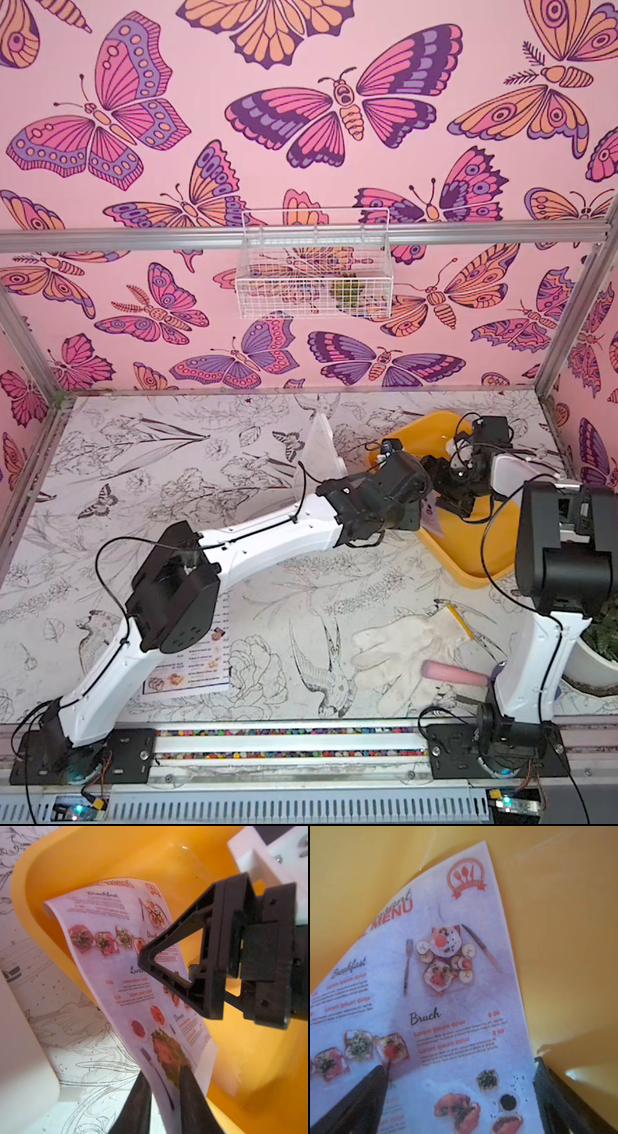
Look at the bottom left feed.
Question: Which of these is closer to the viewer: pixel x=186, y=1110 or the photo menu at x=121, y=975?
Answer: Pixel x=186, y=1110

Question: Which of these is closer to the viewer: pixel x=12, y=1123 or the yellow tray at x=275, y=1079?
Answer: Pixel x=12, y=1123

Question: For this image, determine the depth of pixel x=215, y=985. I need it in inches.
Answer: 3.3 inches

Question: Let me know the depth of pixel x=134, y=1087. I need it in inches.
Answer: 3.1 inches

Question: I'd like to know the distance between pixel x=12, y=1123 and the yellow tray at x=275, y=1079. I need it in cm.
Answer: 27.3 centimetres

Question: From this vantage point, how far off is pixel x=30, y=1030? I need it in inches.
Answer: 6.4 inches

